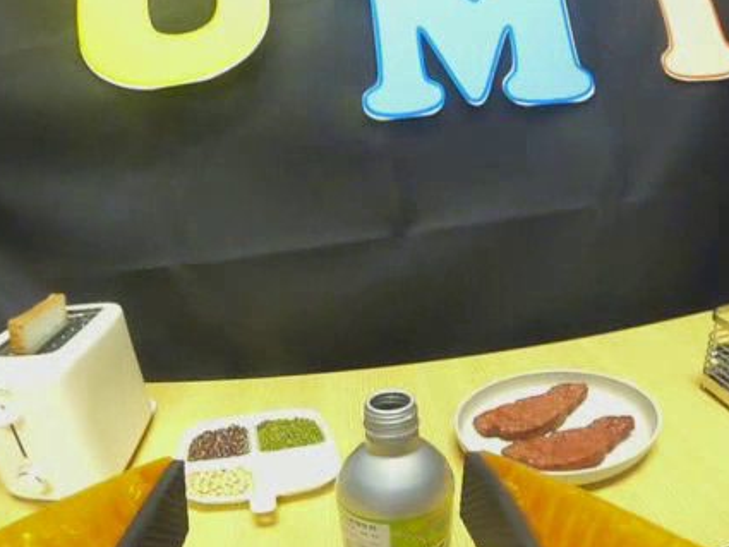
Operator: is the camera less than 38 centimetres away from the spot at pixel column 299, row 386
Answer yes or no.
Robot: No
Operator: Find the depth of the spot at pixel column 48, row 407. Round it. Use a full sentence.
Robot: The depth of the spot at pixel column 48, row 407 is 38 centimetres.
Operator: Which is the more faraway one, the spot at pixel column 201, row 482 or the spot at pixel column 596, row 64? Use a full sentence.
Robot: When the spot at pixel column 201, row 482 and the spot at pixel column 596, row 64 are compared by camera distance, the farther is the spot at pixel column 596, row 64.
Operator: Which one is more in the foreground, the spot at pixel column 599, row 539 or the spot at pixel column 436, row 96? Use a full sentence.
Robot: Of the spot at pixel column 599, row 539 and the spot at pixel column 436, row 96, nearest the camera position is the spot at pixel column 599, row 539.
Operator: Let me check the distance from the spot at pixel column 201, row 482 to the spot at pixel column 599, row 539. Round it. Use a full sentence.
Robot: A straight line from the spot at pixel column 201, row 482 to the spot at pixel column 599, row 539 would be 43 centimetres long.
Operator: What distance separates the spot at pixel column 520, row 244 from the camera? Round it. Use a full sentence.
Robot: The estimated depth of the spot at pixel column 520, row 244 from the camera is 76 centimetres.
